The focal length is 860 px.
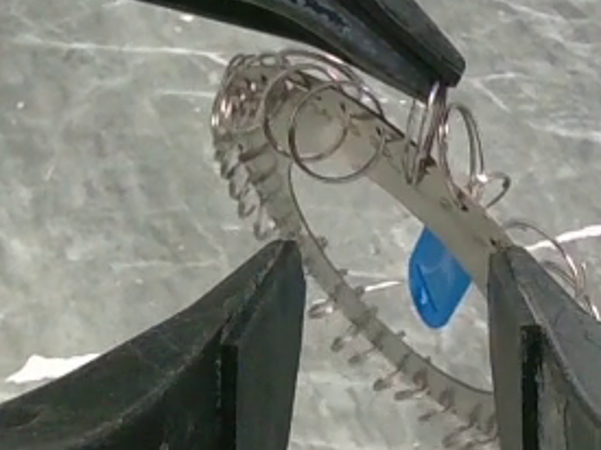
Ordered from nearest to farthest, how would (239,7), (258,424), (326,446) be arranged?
1. (258,424)
2. (239,7)
3. (326,446)

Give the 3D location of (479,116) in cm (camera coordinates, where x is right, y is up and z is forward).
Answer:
(9.8, 5.9, 46.1)

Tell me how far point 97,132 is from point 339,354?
0.570 ft

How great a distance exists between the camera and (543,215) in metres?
0.43

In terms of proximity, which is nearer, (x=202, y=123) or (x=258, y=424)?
(x=258, y=424)

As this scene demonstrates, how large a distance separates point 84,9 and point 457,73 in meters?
0.38

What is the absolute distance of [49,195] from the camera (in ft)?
1.43

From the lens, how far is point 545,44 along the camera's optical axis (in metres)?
0.49

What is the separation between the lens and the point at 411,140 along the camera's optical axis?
0.18 m

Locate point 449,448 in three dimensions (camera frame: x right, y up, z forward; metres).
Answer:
(0.063, -0.095, 0.368)

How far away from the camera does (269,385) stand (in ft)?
0.39

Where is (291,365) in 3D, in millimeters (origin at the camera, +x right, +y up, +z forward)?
(-1, -22, 139)

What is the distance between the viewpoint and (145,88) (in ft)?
1.55

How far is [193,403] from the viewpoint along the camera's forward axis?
8.5 cm

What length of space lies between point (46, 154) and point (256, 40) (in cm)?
12.9

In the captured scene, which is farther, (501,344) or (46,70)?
(46,70)

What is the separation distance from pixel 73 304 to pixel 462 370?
0.18 meters

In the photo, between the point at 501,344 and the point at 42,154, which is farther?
the point at 42,154

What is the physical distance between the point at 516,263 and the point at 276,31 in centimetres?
7.9

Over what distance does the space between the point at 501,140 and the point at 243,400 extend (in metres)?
0.38

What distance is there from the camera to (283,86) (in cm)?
17.7

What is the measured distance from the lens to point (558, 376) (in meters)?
0.08

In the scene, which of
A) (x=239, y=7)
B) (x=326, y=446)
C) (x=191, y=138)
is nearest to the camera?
(x=239, y=7)
